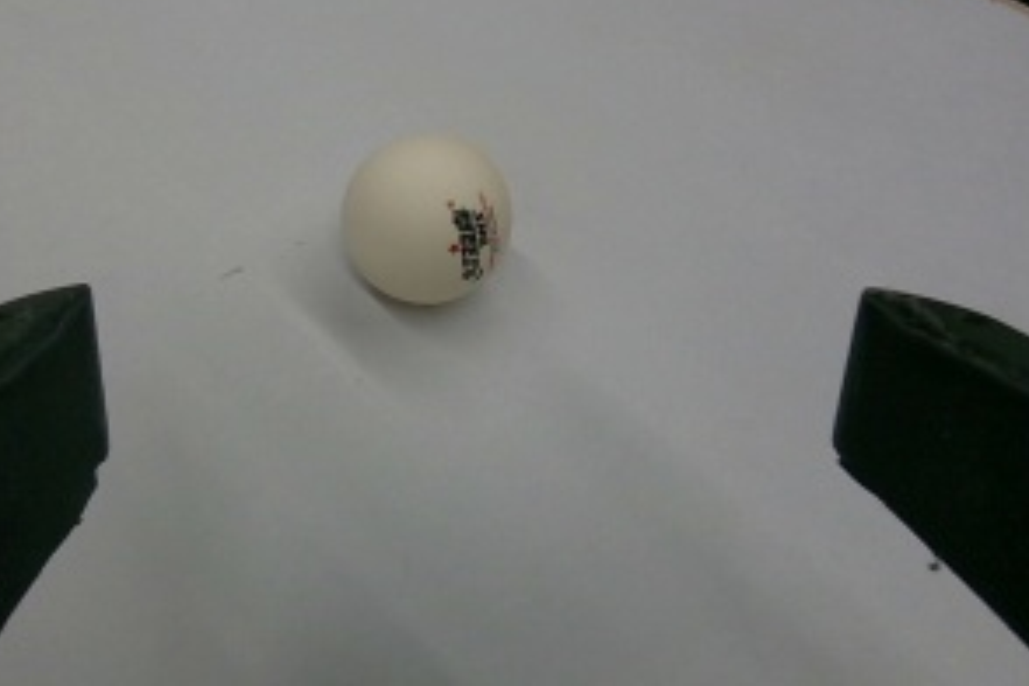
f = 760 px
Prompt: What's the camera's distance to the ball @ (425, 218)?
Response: Around 162 millimeters

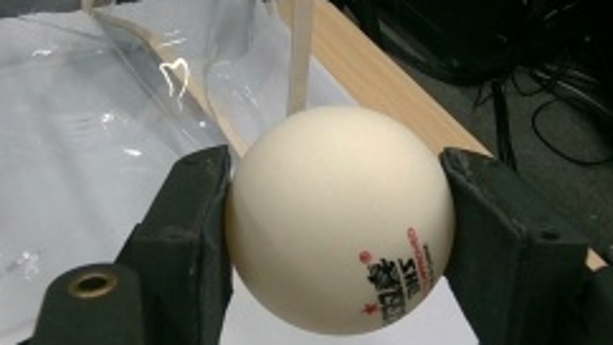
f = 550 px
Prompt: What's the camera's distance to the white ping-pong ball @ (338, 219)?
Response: Around 82 millimeters

